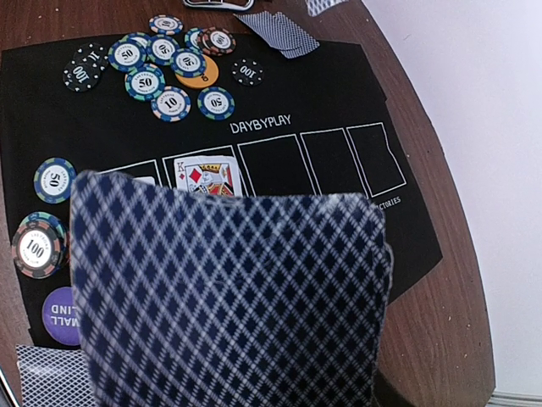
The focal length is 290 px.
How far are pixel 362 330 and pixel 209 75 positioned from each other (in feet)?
0.956

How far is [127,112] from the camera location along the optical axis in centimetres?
23.3

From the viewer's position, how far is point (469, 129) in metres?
0.439

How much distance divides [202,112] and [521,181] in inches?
20.50

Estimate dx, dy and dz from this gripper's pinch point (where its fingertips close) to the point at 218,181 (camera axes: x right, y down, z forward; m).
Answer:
(-0.052, -0.072, 0.165)

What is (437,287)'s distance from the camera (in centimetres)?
38.7

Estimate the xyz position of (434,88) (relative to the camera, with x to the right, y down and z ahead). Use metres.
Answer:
(0.310, -0.219, 0.472)

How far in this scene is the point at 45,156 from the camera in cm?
18.8

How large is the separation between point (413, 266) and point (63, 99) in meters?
0.448

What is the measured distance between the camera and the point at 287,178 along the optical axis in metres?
0.297

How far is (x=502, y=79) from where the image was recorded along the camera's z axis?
1.167 feet

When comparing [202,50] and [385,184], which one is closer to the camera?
[202,50]

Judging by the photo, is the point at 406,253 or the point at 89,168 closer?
the point at 89,168

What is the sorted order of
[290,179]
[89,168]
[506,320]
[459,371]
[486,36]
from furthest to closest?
[506,320] > [459,371] > [486,36] > [290,179] > [89,168]

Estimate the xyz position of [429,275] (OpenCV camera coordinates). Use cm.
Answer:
(23.4, 11.1, 38.1)

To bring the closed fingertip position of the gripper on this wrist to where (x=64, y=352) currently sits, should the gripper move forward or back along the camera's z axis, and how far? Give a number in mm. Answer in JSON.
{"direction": "forward", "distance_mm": 56}

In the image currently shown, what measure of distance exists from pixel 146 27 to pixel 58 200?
213mm

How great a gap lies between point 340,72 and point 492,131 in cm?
30.2

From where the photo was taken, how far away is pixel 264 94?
30.8 centimetres

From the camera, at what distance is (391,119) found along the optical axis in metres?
0.424

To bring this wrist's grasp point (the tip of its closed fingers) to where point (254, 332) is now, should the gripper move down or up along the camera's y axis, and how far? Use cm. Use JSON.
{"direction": "up", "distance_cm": 3.0}

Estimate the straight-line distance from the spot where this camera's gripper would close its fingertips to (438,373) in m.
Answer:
0.429

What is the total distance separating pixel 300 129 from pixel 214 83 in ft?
0.356

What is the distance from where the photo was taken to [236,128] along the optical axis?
28.5 centimetres

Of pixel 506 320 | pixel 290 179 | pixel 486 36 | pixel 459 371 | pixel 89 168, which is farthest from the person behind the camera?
pixel 506 320

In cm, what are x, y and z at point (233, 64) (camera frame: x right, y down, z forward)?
(-4.7, -15.4, 29.7)

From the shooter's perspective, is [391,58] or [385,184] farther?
[391,58]
